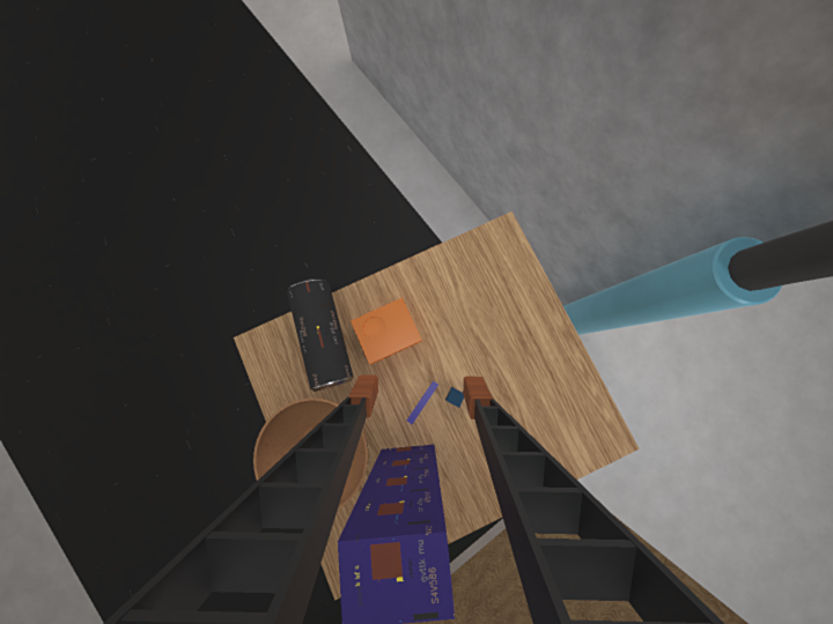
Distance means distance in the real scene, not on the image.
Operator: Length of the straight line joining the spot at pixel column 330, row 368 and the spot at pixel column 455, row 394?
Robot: Around 15.5cm.
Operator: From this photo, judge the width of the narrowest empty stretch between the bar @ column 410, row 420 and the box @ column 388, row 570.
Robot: Around 2.7cm.
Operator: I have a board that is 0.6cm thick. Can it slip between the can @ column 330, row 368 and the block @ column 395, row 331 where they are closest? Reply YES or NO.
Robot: YES.
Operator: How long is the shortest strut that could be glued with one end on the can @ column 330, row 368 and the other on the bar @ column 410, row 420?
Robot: Around 8.6cm.
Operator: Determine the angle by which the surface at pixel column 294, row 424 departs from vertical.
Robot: Around 46 deg.
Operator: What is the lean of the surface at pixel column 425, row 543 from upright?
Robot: Around 90 deg.
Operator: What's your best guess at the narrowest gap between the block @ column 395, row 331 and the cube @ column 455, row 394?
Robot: Around 6.9cm.
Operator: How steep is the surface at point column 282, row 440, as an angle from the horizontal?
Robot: Around 47 deg.
